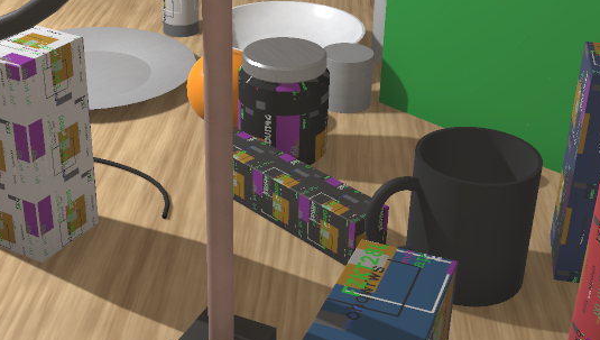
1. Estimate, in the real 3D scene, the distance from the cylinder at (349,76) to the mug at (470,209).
about 0.321 meters
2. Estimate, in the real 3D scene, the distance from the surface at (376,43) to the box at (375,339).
about 0.582 meters
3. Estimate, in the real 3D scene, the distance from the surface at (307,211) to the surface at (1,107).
about 0.240 meters
